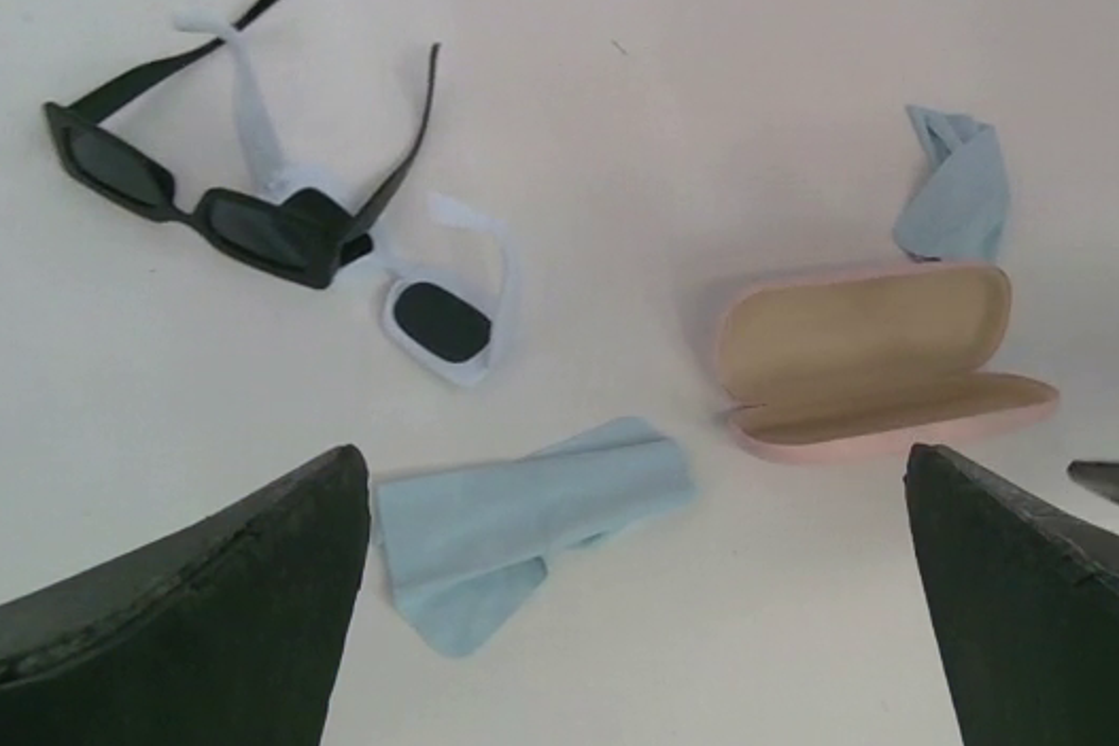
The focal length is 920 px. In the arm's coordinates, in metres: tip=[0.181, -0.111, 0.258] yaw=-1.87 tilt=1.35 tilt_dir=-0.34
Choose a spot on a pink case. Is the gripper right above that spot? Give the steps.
Pink case: pixel (858, 349)
Going straight down, the gripper lands at: (533, 681)
Error right in the picture ~ 0.153 m
Error up in the picture ~ 0.159 m
Picture right, in the arm's axes = (cos(yaw), sin(yaw)) = (cos(-1.87), sin(-1.87)) = (-0.295, -0.956)
Picture up, in the arm's axes = (-sin(yaw), cos(yaw)) = (0.956, -0.295)
Move = error right * picture right + error up * picture up = 0.153 * (-0.295, -0.956) + 0.159 * (0.956, -0.295) = (0.107, -0.193) m
Target = tip + move = (0.181, -0.111) + (0.107, -0.193) = (0.288, -0.304) m
Length of the move = sqrt(0.107**2 + (-0.193)**2) = 0.221 m
Lined up (within 0.02 m)? 0.221 >= 0.02, so no
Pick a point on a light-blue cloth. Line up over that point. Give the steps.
Light-blue cloth: pixel (476, 523)
Going straight down, the gripper lands at: (533, 681)
Error right in the picture ~ -0.027 m
Error up in the picture ~ 0.065 m
Picture right, in the arm's axes = (cos(yaw), sin(yaw)) = (cos(-1.87), sin(-1.87)) = (-0.295, -0.956)
Picture up, in the arm's axes = (-sin(yaw), cos(yaw)) = (0.956, -0.295)
Move = error right * picture right + error up * picture up = -0.027 * (-0.295, -0.956) + 0.065 * (0.956, -0.295) = (0.070, 0.007) m
Target = tip + move = (0.181, -0.111) + (0.070, 0.007) = (0.251, -0.104) m
Length of the move = sqrt(0.070**2 + 0.007**2) = 0.070 m
Already lined up (within 0.02 m)? 0.070 >= 0.02, so no
